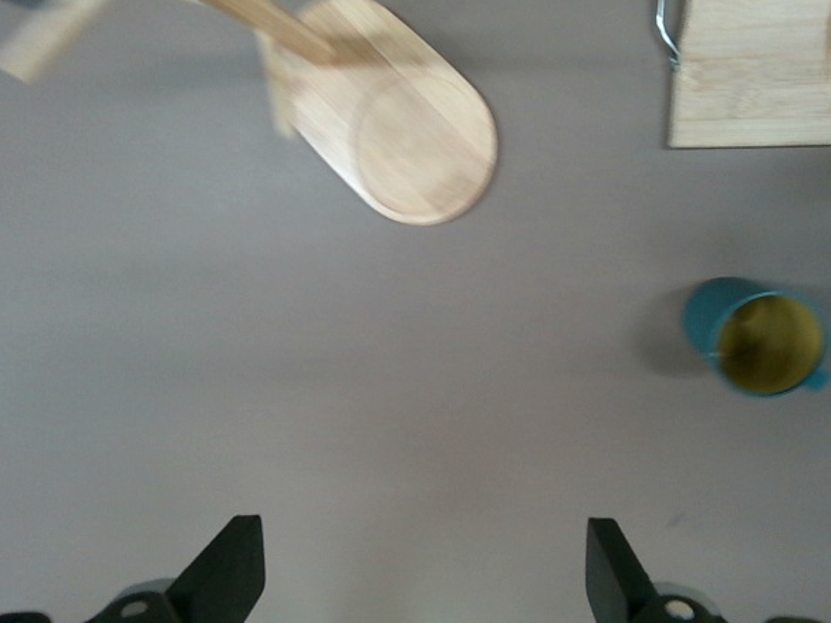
fingertip approach offset of the handle seen at (317, 51) - 32 cm
fingertip approach offset of the cup seen at (764, 320) - 31 cm
the cup seen at (764, 320) lateral position vs fingertips - 27 cm right
the cup seen at (764, 320) vert. offset from the tool axis, wrist cam - 5 cm up
fingers-to-handle seen at (317, 51) vertical offset, tool frame - 28 cm up
